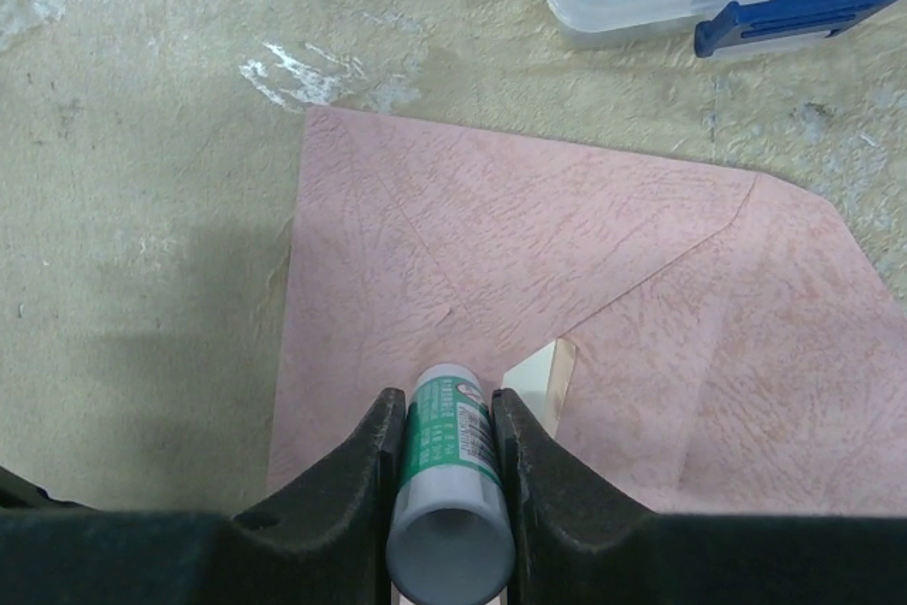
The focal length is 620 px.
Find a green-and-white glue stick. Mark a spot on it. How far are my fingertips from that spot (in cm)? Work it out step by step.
Where the fingertips would meet: at (449, 446), depth ~ 14.8 cm
Green-and-white glue stick: at (452, 442), depth ~ 11.1 cm
Ahead = object depth - fingertip depth = 11.1 - 14.8 = -3.7 cm
Right of the fingertips ~ 0.1 cm
Down from the fingertips ~ -0.7 cm
Total distance = sqrt(ahead**2 + right**2 + down**2) = sqrt((-3.7)**2 + 0.1**2 + (-0.7)**2) = 3.8 cm
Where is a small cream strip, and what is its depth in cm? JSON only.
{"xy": [539, 386], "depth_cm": 16.2}
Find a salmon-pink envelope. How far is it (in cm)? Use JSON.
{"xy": [695, 315], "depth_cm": 15.4}
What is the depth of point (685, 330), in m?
0.15
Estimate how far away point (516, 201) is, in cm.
15.3
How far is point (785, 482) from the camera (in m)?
0.16
